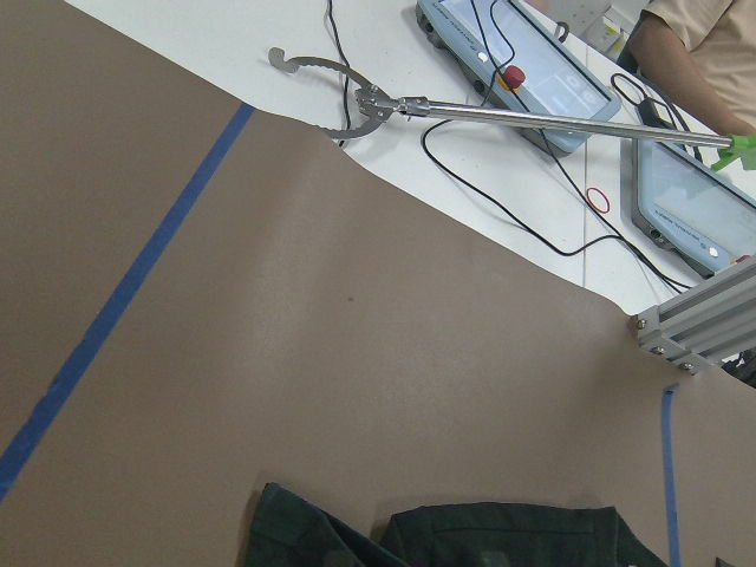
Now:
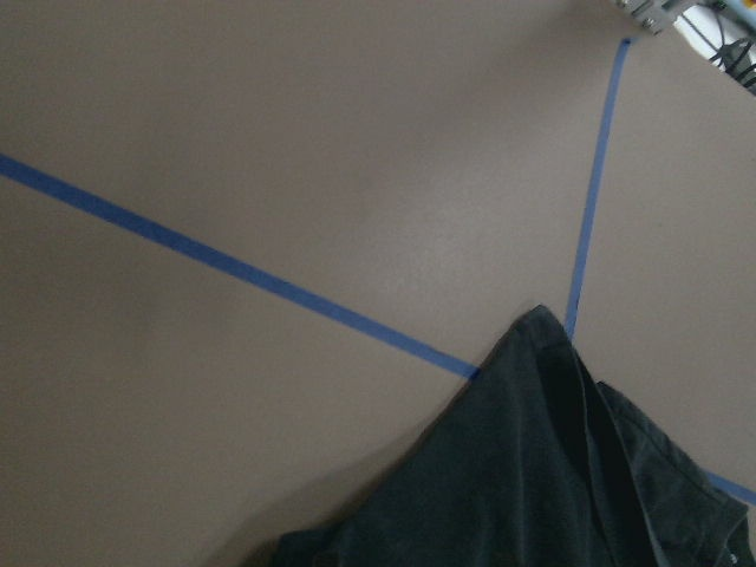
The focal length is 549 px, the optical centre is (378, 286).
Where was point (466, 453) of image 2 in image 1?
out of view
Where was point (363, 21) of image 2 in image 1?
[405, 460]
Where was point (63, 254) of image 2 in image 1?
out of view
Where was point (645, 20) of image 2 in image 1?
[682, 364]
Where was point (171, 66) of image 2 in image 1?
out of view
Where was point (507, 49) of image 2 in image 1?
[558, 443]
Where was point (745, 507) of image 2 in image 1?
out of view
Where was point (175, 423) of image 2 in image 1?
out of view
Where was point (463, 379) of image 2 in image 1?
out of view
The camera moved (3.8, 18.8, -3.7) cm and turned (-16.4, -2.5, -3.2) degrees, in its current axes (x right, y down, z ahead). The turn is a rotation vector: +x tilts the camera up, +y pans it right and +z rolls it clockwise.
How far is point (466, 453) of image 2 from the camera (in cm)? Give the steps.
Match in image 1: out of view, so can't triangulate
Estimated depth ≈ 32.8 cm
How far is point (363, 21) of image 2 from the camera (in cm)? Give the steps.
Match in image 1: (405, 460)
Lens distortion: small
Without the rotation = (405, 460) rotated by (16.4, 2.5, 3.2) degrees = (422, 299)
Parallax in y = 299 − 21 = 278 px
Pixels from centre = 299 − 286 = 13 px
Depth = (focal length × move down − pixels from centre × move ahead) ÷ parallax = (549 × 18.8 − 13 × (-3.7)) ÷ 278 = (10321.2 − (-48.1)) ÷ 278 = 10369.3 ÷ 278 = 37.3 cm
